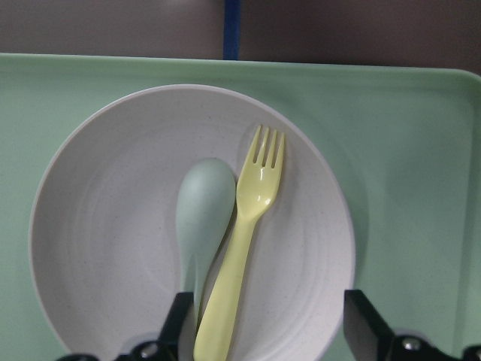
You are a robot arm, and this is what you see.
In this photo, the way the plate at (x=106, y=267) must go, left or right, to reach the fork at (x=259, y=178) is right.
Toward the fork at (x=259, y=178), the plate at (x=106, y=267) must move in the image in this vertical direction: up.
